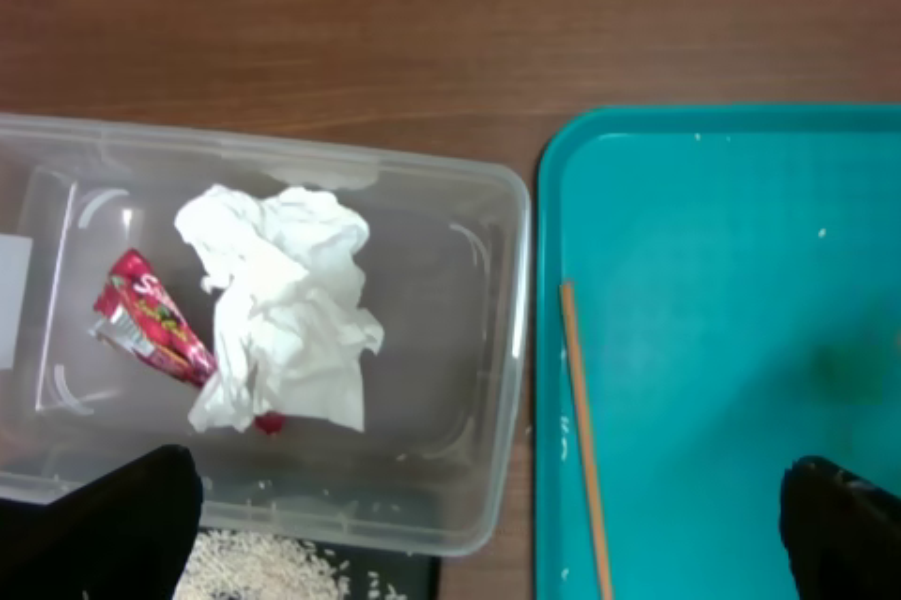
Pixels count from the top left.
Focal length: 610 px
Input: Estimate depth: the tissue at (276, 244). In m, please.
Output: Around 0.351 m.
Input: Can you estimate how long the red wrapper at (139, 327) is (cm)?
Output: Maybe 7.2 cm.
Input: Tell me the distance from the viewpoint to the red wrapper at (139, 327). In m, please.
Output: It's roughly 0.354 m from the lens.
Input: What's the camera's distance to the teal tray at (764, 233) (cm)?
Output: The camera is 38.5 cm from the teal tray at (764, 233).
